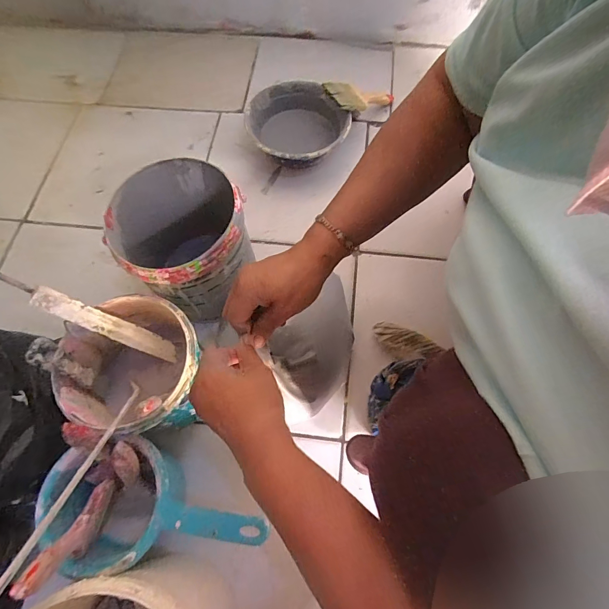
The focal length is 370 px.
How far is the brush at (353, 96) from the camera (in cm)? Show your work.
Opposite edges: (321, 86), (392, 102)
Actual span across the line of sight ≈ 14.9 cm
Span in pixels = √((392 - 321)² + (102 - 86)²) = 73 px
Depth = focal length × actual span / span in pixels = 370 × 14.9 / 73 = 75.5 cm
